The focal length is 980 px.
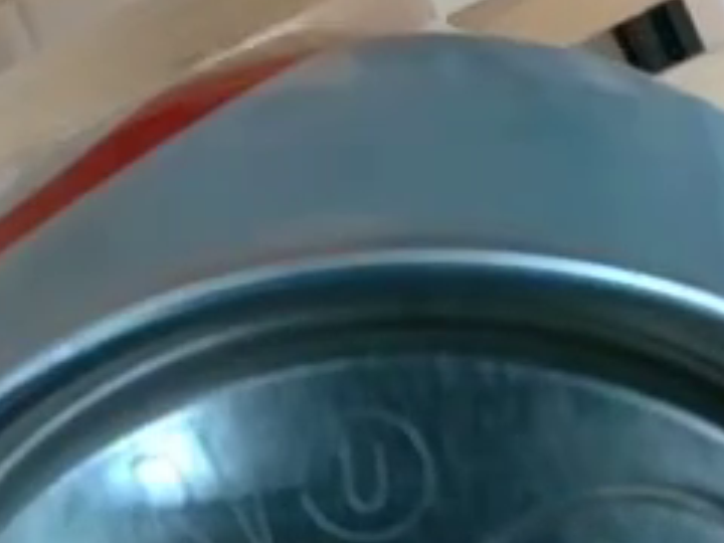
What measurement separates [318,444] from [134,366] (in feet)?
0.03

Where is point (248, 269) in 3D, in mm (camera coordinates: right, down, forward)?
(-6, 0, 49)

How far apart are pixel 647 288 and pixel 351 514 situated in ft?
0.06

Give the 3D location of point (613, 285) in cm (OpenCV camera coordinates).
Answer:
(1.2, 0.1, 4.9)

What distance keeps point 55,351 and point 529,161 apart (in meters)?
0.03

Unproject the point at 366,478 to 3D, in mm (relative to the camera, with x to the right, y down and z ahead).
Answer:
(0, 10, 50)

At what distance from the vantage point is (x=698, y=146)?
0.208 ft

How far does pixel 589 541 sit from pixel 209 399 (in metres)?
0.02

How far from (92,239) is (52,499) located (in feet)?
0.05

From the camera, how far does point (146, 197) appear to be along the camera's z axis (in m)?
0.06

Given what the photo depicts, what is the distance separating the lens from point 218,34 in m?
0.17

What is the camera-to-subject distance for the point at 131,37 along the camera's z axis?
0.17m

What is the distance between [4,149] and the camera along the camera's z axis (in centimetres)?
17.4

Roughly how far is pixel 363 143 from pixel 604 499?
0.02 meters

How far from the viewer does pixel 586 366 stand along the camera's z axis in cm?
5.0

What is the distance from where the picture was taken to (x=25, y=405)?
5.1cm

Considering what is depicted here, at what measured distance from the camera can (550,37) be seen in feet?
0.58

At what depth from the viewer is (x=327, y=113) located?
0.06m
